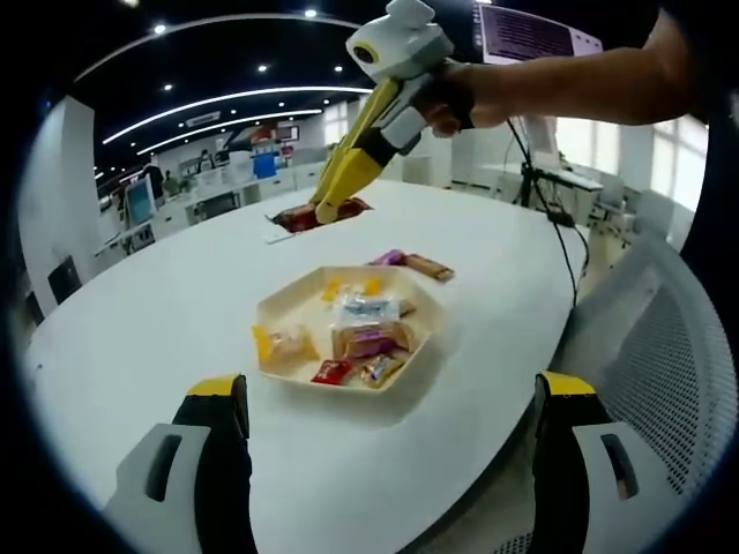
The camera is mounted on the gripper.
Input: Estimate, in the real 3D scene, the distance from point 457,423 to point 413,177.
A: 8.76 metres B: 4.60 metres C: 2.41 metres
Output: B
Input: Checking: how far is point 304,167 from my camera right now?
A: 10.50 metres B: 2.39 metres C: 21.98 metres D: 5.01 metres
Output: B
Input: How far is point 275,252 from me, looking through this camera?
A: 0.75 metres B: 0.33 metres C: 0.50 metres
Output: C
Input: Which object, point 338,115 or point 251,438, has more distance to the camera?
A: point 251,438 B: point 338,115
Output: B
